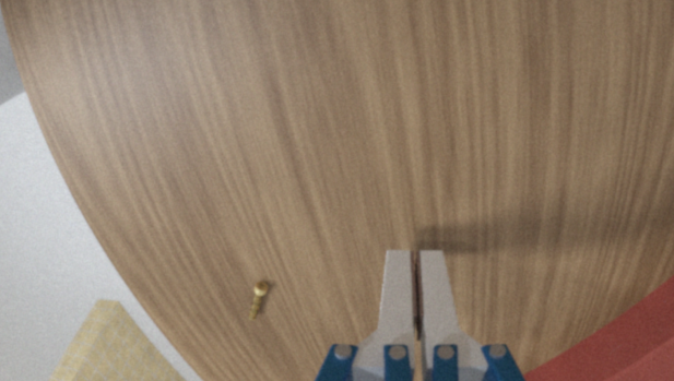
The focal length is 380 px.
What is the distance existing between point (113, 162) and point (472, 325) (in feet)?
0.622

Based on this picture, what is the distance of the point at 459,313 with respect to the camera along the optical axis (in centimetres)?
17.4

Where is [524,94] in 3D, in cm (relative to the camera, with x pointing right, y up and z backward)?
(6.2, 3.2, -11.3)

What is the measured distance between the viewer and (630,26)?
0.302ft

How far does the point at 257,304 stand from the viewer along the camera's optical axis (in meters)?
0.179

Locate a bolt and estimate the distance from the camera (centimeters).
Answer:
[258,298], 17.6 centimeters

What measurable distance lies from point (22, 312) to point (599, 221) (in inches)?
102.30

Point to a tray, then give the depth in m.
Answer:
(664, 373), 0.201 m

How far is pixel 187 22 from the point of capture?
0.114 m

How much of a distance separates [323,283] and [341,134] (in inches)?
2.94

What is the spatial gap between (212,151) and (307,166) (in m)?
0.038

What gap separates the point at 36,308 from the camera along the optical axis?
1.549m

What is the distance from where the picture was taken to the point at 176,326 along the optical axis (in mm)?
213

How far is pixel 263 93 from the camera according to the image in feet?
0.411

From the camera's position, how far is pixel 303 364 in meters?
0.214

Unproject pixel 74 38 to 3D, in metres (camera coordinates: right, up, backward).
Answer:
(-0.108, 0.059, -0.121)
